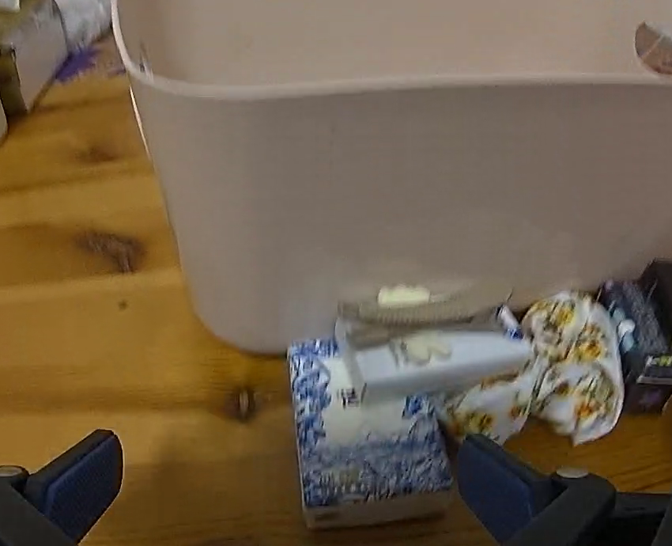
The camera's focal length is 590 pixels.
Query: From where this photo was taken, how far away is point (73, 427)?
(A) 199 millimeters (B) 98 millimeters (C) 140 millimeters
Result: A
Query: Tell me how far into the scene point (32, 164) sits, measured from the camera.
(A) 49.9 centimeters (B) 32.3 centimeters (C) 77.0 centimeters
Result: B
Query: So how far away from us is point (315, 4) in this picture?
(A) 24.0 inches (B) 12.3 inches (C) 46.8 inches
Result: B
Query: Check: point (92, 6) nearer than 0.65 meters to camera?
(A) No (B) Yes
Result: B
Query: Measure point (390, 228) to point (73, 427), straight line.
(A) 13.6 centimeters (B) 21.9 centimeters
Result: A
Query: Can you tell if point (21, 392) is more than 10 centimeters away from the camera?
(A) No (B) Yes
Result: B
